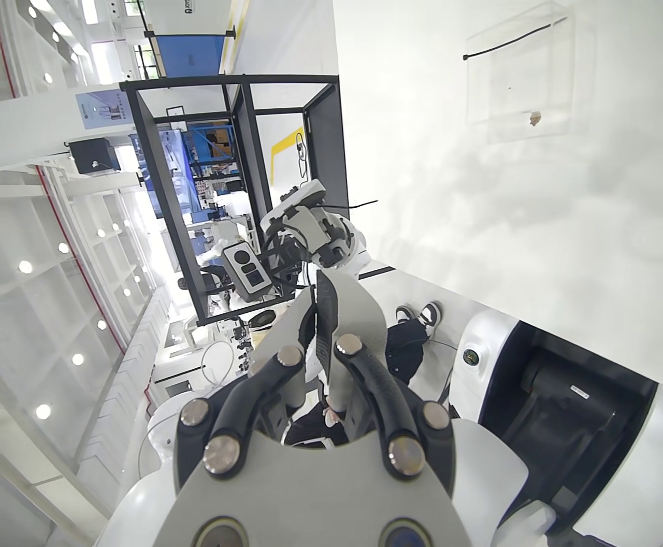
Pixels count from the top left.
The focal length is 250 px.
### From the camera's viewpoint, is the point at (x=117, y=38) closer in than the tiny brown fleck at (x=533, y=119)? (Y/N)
N

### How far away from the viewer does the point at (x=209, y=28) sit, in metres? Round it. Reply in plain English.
Looks like 2.8 m.

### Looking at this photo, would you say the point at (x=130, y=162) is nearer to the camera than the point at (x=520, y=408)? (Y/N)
N

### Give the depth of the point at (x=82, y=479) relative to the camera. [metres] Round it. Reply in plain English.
I'd say 2.3 m.

